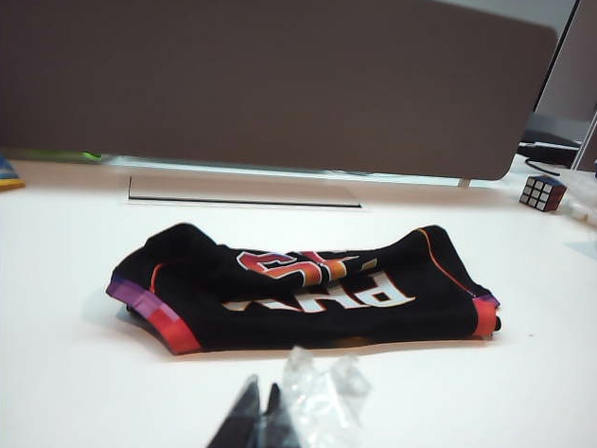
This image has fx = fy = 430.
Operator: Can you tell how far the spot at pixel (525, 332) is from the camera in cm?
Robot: 47.6
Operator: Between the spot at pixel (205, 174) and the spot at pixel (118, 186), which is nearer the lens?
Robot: spot at pixel (118, 186)
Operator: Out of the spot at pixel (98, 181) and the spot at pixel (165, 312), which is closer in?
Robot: spot at pixel (165, 312)
